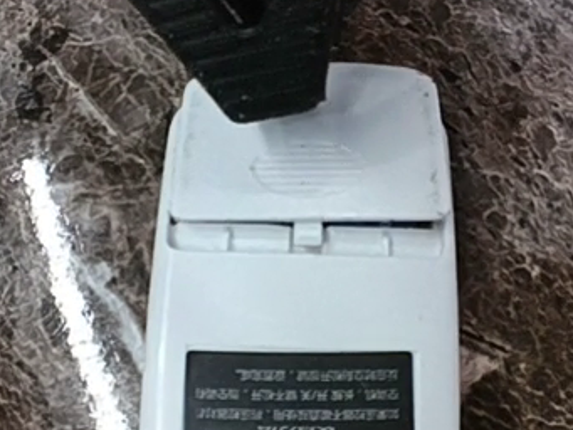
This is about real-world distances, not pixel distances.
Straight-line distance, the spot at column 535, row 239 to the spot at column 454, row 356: 3.9 cm.
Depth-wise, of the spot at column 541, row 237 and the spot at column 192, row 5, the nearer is the spot at column 192, row 5.
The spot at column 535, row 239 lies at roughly 11.5 cm from the camera.
